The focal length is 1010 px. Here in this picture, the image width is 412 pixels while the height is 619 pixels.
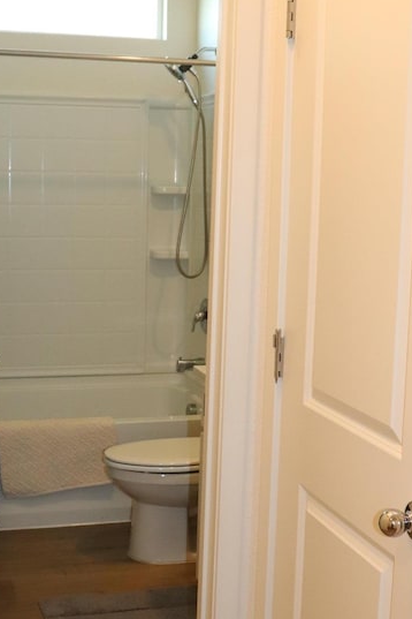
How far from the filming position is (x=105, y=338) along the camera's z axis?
487 cm

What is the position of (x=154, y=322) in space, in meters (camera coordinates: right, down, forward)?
(-0.25, 0.06, 4.93)

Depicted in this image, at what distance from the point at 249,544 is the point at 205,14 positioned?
113 inches

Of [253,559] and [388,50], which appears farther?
[253,559]

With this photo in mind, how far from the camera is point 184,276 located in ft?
15.9

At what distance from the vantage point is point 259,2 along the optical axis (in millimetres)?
2411

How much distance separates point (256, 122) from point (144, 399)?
2.65 metres

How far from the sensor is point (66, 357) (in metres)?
4.81

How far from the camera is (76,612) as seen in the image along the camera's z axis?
11.4 ft

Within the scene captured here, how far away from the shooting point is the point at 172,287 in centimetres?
493

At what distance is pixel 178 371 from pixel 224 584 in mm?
2419

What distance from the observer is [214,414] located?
99.2 inches

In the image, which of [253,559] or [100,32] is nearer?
[253,559]

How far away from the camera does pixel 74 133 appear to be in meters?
4.71

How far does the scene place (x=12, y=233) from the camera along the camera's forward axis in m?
4.67

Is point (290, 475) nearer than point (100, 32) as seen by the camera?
Yes

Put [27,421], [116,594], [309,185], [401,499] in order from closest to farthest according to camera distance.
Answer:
1. [401,499]
2. [309,185]
3. [116,594]
4. [27,421]

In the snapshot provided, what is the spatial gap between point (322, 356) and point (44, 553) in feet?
7.39

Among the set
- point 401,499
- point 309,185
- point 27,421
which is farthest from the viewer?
point 27,421

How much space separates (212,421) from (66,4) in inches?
112

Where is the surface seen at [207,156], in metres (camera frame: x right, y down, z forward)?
(0.01, -0.71, 4.71)

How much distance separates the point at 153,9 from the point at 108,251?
1.17 meters

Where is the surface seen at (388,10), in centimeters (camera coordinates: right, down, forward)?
(33, -53, 184)
